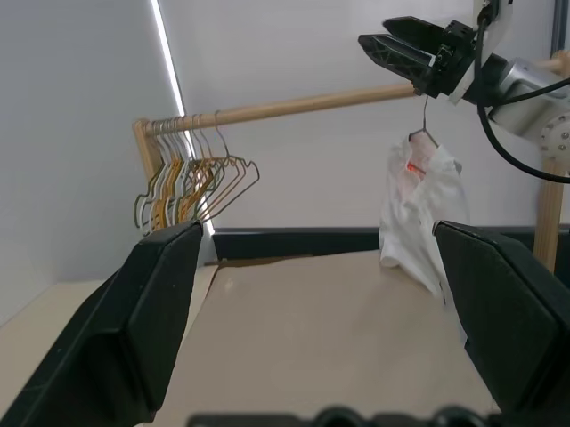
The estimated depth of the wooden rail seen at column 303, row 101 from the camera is 27 inches.
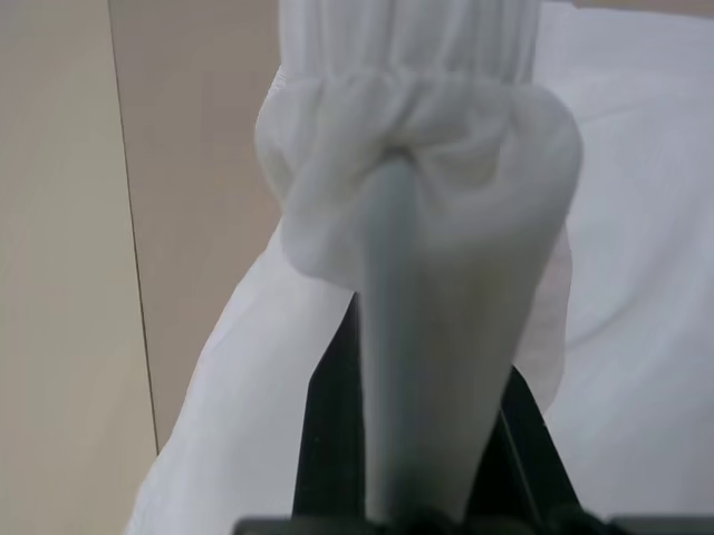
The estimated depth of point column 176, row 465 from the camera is 10 inches.
